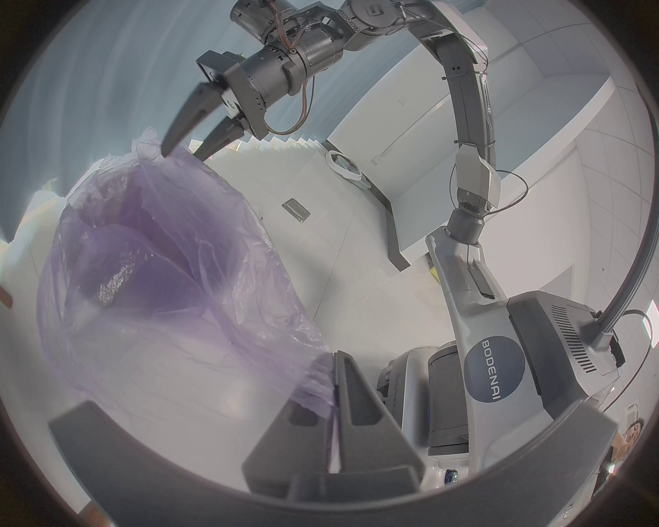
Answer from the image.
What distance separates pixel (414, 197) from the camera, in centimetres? 157.4
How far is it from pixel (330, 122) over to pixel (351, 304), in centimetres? 168.3
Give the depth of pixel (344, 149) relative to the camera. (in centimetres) 179.1
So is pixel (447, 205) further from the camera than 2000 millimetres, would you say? no
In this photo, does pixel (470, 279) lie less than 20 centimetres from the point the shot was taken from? no
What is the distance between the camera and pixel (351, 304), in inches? 26.0
